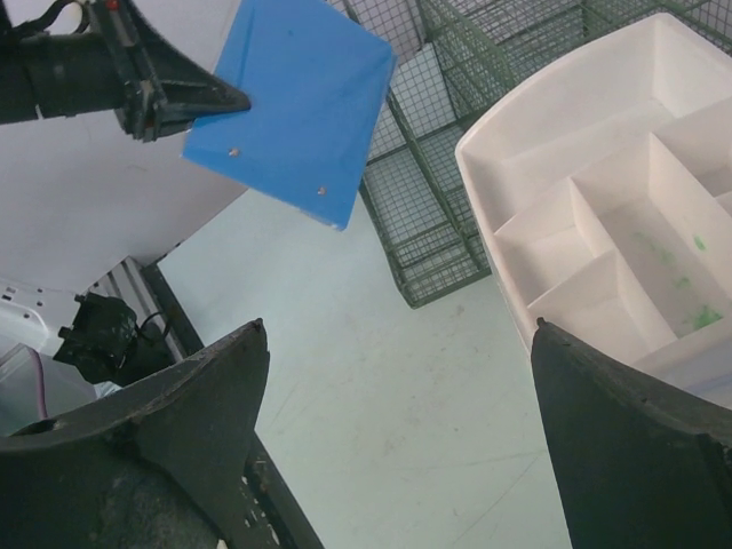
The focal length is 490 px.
- camera proximity the point at (261, 367) vs the point at (469, 161): The point at (261, 367).
- the point at (555, 228) depth estimate: 32 cm.
- the point at (414, 223)/the point at (595, 191) closer to camera: The point at (595, 191).
- distance from camera to the point at (323, 326): 64 cm.
- camera-to-point at (246, 510) distance: 53 cm.
